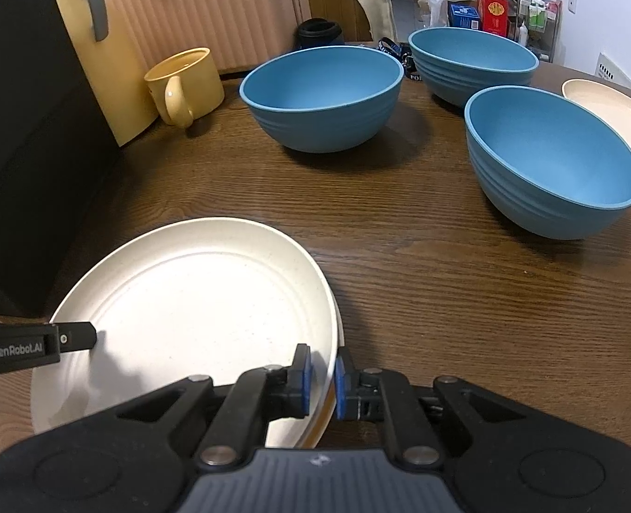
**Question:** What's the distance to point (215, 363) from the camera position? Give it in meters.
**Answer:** 0.178 meters.

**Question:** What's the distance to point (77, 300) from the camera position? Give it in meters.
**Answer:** 0.188 meters.

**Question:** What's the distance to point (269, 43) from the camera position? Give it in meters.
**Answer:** 0.416 meters.

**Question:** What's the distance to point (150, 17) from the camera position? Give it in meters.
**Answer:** 0.386 meters.

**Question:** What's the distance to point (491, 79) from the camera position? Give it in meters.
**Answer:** 0.265 meters.

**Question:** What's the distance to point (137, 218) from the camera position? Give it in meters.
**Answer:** 0.313 meters.

